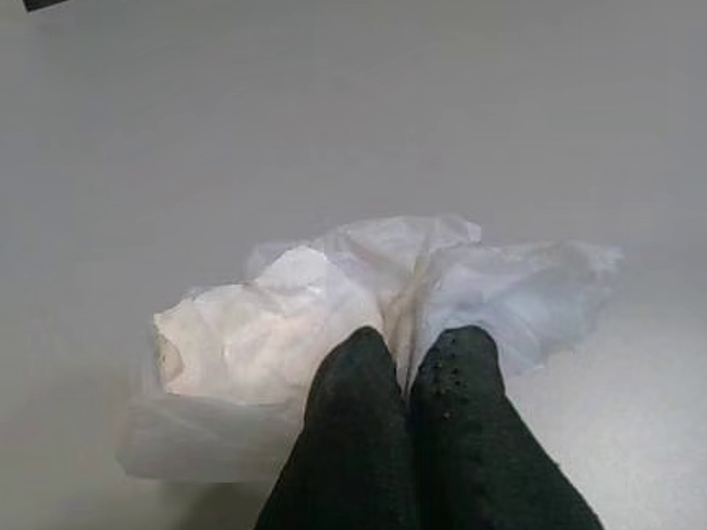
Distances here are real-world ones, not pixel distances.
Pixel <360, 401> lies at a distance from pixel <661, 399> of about 123 millimetres.
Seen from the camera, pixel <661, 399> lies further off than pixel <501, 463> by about 104 millimetres.
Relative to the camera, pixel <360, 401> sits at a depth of 72 millimetres.
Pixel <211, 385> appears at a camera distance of 119 millimetres.
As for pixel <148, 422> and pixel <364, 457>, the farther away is pixel <148, 422>.
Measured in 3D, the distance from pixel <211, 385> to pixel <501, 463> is 67 millimetres.
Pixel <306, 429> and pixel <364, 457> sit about 10 millimetres from each other.
